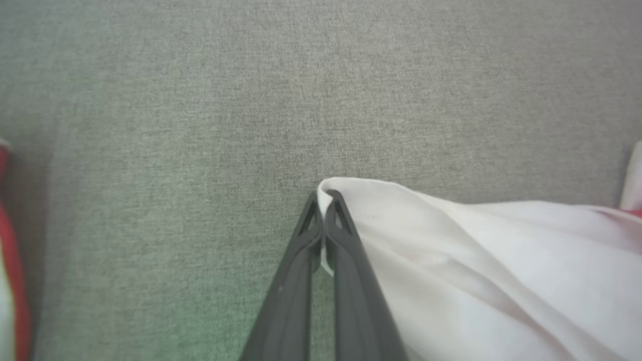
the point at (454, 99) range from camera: 11.7 centimeters
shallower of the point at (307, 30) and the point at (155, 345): the point at (155, 345)
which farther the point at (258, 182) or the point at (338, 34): the point at (338, 34)
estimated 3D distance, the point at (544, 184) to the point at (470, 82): 6.0 centimeters
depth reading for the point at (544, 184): 11.2 centimeters
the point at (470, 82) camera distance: 12.1 centimeters
